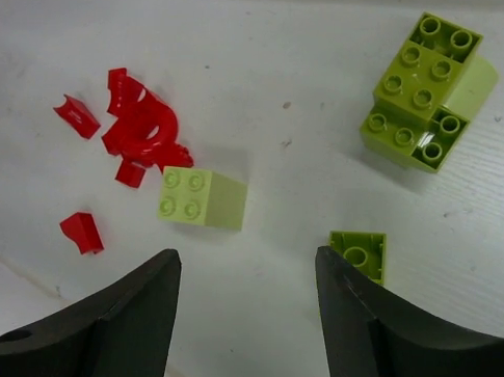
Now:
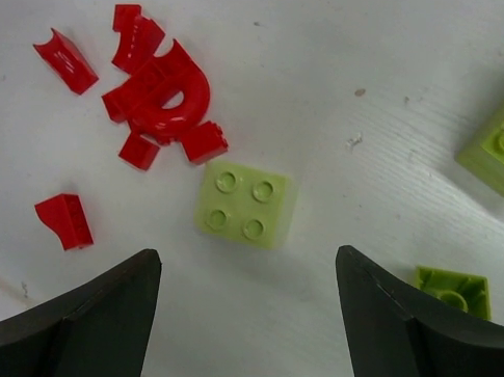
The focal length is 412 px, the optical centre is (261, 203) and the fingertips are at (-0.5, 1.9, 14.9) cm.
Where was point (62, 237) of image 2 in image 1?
[79, 244]
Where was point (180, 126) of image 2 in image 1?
[156, 150]
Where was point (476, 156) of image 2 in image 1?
[365, 138]
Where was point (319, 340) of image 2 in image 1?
[275, 305]
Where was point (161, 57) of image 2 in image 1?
[139, 102]
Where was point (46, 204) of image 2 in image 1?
[67, 221]
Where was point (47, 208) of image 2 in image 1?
[67, 224]
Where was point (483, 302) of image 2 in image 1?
[382, 252]
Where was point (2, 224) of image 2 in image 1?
[39, 242]
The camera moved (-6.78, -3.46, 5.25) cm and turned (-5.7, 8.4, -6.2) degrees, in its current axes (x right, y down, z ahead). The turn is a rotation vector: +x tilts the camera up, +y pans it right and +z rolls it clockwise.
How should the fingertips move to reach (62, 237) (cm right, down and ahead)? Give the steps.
Match in image 1: (79, 244)
Lens distortion: small
With the camera's turn undone = (79, 244) rotated by (5.7, -8.4, 6.2) degrees = (0, 180)
Disparity in x = 0 - 62 = -62 px
Pixels from centre = 0 - 261 = -261 px
Depth = (focal length * move right - pixels from centre * move ahead) / disparity = (412 * (-6.78) - (-261) * 5.25) / (-62) = (-2793.36 - (-1370.25)) / (-62) = -1423.11 / (-62) = 23.0 cm
Right of the camera = (x - centre x) * depth / focal length = (62 - 261) * 23.0 / 412 = -11.1 cm
Down from the camera = (y - centre y) * depth / focal length = (237 - 203) * 23.0 / 412 = 1.9 cm
Offset = (right, down, depth) - fingertips = (-11.1, 1.9, 23.0) - (-0.5, 1.9, 14.9) = (-10.6, 0.0, 8.1) cm
If I closed now, would that point be between the fingertips? no
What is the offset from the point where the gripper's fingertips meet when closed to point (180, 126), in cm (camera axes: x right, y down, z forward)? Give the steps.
Match in image 1: (156, 150)
Lens distortion: small
With the camera's turn undone = (156, 150) rotated by (5.7, -8.4, 6.2) degrees = (95, 89)
Disparity in x = 95 - 180 = -85 px
Pixels from centre = 95 - 261 = -166 px
Depth = (focal length * move right - pixels from centre * move ahead) / disparity = (412 * (-6.78) - (-166) * 5.25) / (-85) = (-2793.36 - (-871.5)) / (-85) = -1921.86 / (-85) = 22.6 cm
Right of the camera = (x - centre x) * depth / focal length = (180 - 261) * 22.6 / 412 = -4.4 cm
Down from the camera = (y - centre y) * depth / focal length = (126 - 203) * 22.6 / 412 = -4.2 cm
Offset = (right, down, depth) - fingertips = (-4.4, -4.2, 22.6) - (-0.5, 1.9, 14.9) = (-3.9, -6.1, 7.7) cm
If I closed now, would that point be between the fingertips? no
